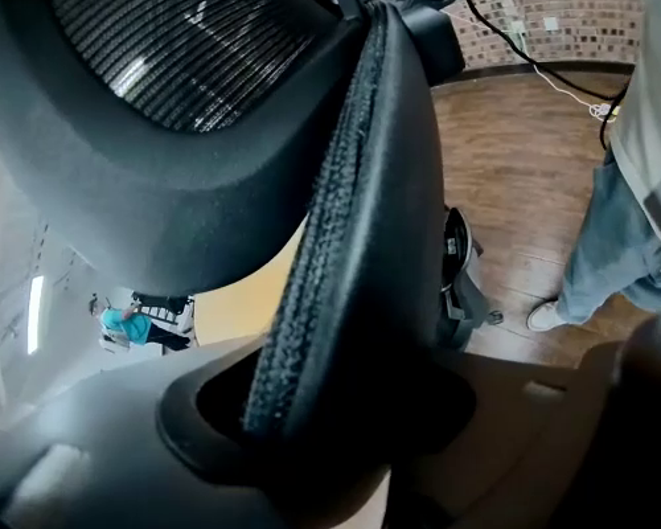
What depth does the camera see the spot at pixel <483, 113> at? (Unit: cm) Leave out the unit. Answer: 99.9
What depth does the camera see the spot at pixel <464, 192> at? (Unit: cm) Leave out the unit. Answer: 101.0
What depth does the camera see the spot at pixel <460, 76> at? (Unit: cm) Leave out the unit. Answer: 113.8
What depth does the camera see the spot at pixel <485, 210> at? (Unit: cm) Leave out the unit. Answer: 90.8
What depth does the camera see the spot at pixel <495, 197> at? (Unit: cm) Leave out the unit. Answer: 88.3
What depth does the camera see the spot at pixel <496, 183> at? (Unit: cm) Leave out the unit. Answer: 88.9
